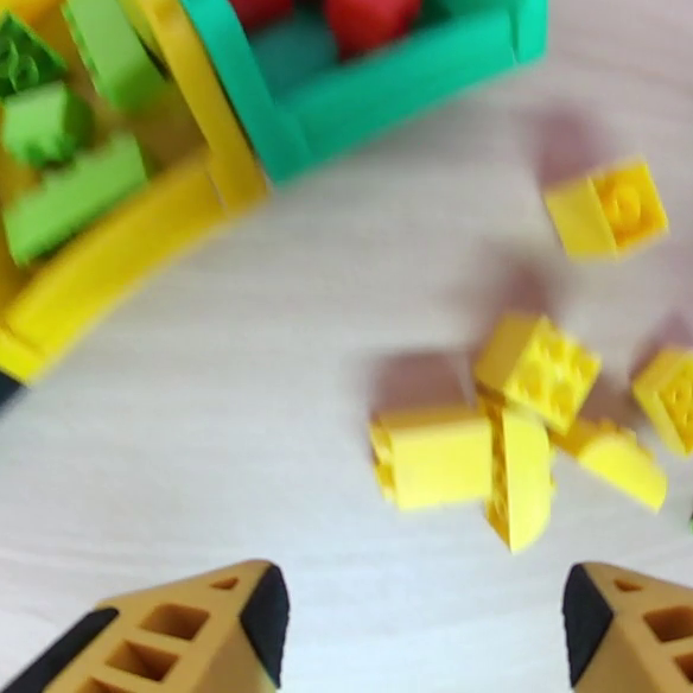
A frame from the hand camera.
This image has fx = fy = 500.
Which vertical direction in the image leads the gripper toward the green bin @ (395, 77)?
up
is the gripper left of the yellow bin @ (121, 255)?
no
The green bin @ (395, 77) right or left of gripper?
left
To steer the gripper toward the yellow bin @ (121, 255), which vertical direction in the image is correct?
up
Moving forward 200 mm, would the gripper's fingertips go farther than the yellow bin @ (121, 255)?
yes
